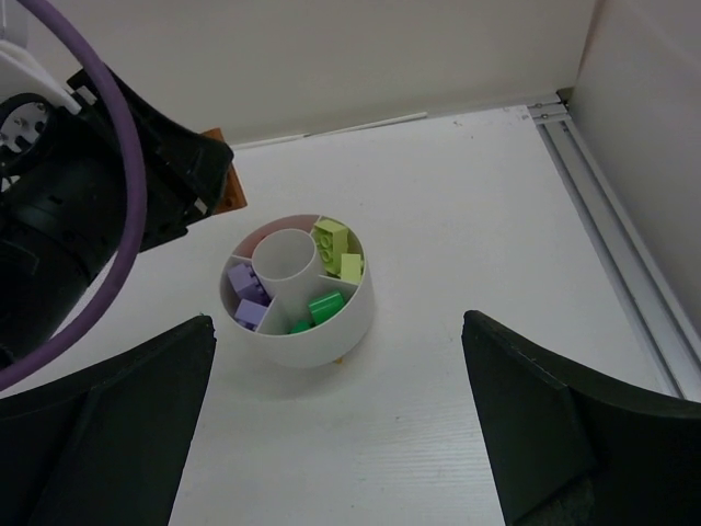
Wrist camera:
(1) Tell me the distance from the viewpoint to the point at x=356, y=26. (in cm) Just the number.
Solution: 61.1
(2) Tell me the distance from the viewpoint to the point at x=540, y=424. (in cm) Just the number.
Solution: 8.7
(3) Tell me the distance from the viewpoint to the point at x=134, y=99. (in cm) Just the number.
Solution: 23.0
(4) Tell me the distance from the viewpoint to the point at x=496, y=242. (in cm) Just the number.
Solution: 51.7
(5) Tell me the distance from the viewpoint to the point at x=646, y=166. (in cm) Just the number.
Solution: 51.8
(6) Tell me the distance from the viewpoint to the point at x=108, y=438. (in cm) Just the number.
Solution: 8.5
